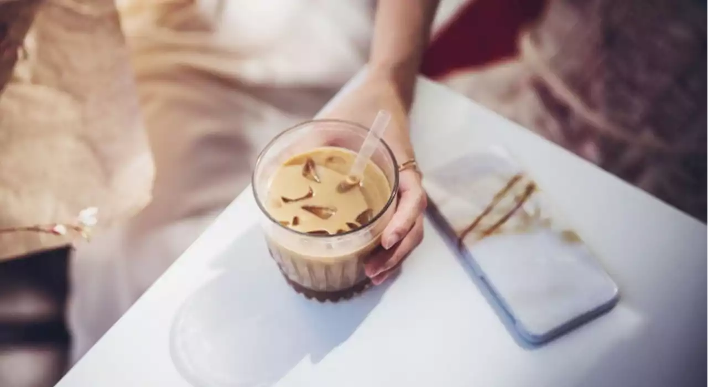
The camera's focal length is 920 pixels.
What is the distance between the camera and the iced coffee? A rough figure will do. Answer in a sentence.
The camera sees the iced coffee at a depth of 52 cm.

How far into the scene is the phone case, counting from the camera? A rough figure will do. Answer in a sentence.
The camera sees the phone case at a depth of 55 cm.

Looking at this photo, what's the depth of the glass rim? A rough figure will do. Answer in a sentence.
From the lens, the glass rim is about 56 cm away.

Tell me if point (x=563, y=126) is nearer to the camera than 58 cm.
No

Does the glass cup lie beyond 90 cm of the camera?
No

